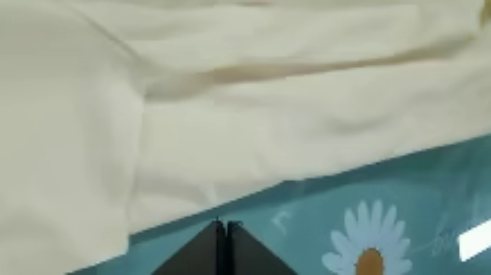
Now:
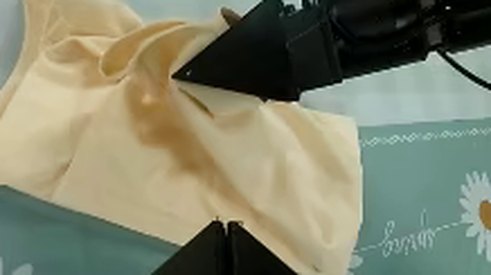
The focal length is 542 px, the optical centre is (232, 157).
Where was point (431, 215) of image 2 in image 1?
[487, 205]
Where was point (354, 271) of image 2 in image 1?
out of view
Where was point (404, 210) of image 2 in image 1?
[463, 203]
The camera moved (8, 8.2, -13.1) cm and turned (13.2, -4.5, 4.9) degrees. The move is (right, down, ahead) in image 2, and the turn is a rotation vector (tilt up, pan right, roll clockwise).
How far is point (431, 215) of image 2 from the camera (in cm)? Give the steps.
Same point in image 1: (487, 205)
Lens distortion: small
Corrected for the turn = (487, 205) rotated by (-13.2, 4.5, -4.9) degrees = (563, 314)
Shift in x = 563 − 431 = 132 px
Pixels from centre = 563 − 232 = 331 px
Depth = (focal length × move right − pixels from centre × move ahead) ÷ shift = (542 × 8 − 331 × (-13.1)) ÷ 132 = (4336 − (-4336.1)) ÷ 132 = 8672.1 ÷ 132 = 65.7 cm
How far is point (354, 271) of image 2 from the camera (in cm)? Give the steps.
Same point in image 1: out of view, so can't triangulate
Depth by eye ≈ 55.9 cm
